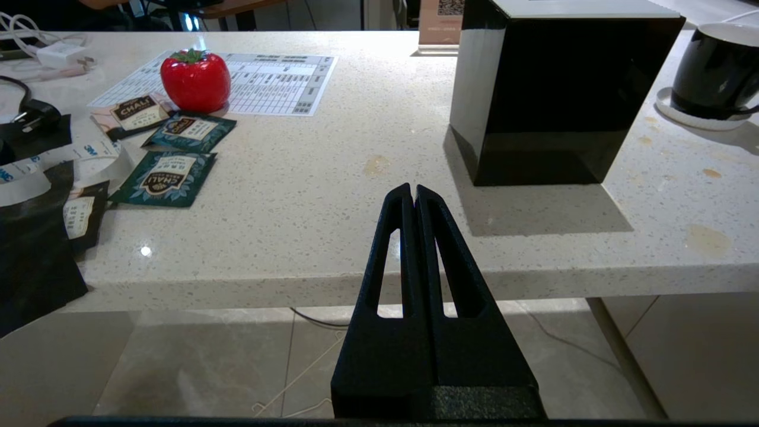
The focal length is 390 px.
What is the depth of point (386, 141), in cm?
45.6
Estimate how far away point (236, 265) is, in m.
0.314
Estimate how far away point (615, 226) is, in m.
0.347
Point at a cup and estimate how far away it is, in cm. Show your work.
Pixel: (714, 77)
Endpoints: (715, 23), (715, 117)
Apparent span = 117 - 23 = 94 px
Physical span ≈ 11.1 cm
Distance = focal length · physical span / apparent span = 390 · 11.1 / 94 = 46.1 cm
